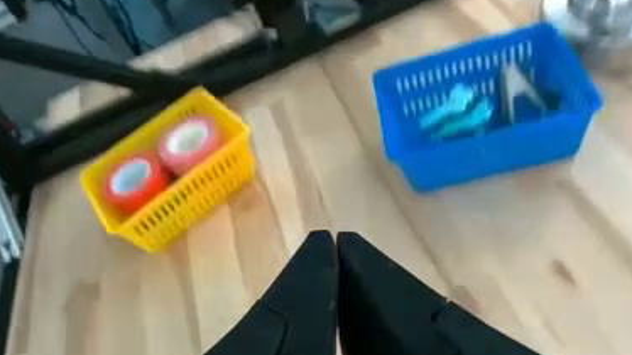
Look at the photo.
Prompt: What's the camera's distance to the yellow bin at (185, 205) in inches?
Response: 19.7 in.

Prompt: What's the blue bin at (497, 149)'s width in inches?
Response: 6.1 in.

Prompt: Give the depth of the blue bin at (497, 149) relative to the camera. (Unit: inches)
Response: 16.0 in.

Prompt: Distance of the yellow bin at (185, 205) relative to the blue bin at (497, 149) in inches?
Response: 10.7 in.

